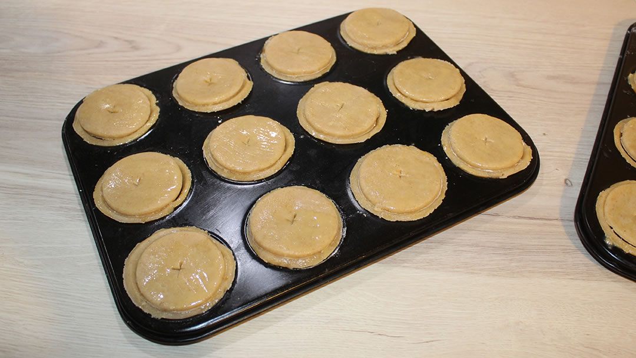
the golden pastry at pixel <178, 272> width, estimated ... 7.6 cm
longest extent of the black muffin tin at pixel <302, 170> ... 33.2 cm
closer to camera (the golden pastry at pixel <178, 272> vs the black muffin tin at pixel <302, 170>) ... the golden pastry
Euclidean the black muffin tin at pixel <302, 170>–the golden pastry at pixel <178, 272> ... 12.5 cm
